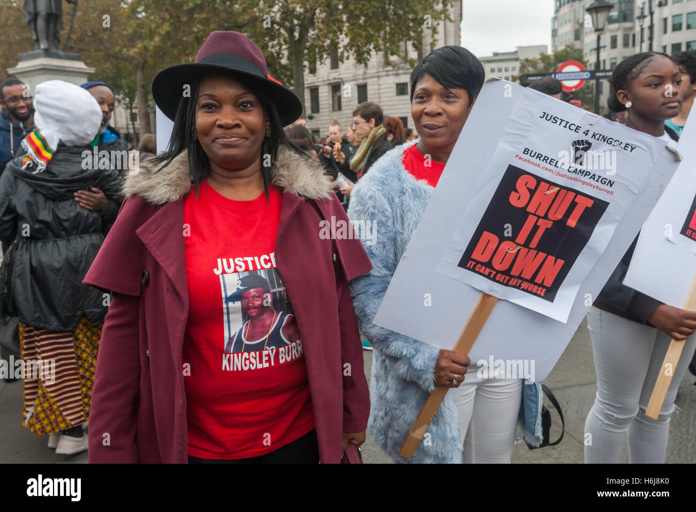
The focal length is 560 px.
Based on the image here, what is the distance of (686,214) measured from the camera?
2.33 m

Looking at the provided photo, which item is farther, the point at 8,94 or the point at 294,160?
the point at 8,94

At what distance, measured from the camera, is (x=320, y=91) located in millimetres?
47312

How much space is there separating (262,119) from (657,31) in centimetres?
7873

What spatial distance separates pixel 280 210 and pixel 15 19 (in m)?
29.7

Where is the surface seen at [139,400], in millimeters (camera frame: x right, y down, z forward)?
(-667, 462, 1802)

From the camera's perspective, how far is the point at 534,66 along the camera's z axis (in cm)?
5512

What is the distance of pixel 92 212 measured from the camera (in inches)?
142

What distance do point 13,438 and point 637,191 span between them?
13.3ft

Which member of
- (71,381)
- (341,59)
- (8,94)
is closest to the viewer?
(71,381)

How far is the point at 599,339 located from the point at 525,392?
61cm

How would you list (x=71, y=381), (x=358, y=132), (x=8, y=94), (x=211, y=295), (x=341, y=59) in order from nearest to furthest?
(x=211, y=295), (x=71, y=381), (x=8, y=94), (x=358, y=132), (x=341, y=59)

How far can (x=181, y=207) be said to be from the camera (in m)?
1.75

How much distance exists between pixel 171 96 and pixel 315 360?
1020 millimetres

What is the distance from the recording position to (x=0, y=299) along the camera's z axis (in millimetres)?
3541

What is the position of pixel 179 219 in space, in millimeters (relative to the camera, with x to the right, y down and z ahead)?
(-514, -111, 1720)

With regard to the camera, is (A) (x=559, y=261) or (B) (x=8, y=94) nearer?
(A) (x=559, y=261)

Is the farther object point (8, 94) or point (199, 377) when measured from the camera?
point (8, 94)

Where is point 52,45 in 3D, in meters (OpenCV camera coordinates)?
(-4.45, -3.16, 8.47)

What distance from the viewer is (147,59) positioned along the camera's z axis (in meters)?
22.1

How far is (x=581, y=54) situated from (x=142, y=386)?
68.5 metres

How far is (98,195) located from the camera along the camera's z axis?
360cm

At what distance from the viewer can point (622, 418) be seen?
2611mm
